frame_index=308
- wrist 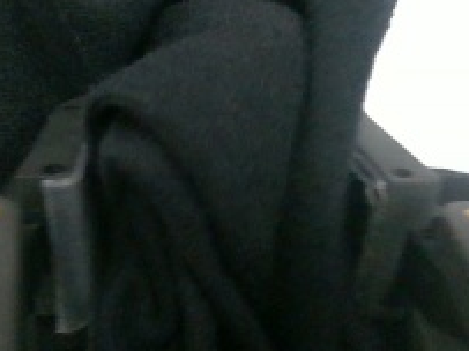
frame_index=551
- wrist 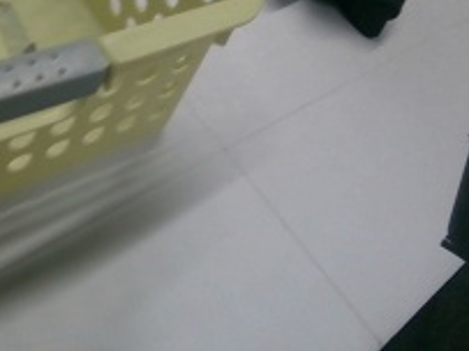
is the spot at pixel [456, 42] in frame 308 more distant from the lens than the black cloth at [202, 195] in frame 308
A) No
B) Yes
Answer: B)
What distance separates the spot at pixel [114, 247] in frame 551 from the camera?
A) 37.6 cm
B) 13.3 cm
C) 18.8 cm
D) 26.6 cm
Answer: C)
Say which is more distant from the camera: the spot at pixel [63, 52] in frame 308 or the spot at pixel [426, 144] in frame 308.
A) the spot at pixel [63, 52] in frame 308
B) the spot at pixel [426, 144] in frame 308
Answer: B)
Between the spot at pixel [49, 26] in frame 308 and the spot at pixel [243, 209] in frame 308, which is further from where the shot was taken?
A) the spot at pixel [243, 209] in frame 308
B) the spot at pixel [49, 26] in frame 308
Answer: B)
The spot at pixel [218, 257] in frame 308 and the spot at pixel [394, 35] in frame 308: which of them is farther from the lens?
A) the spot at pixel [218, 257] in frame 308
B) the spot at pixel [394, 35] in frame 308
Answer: B)
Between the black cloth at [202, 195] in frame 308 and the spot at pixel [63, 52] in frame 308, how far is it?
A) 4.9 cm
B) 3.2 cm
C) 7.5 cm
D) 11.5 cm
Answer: A)
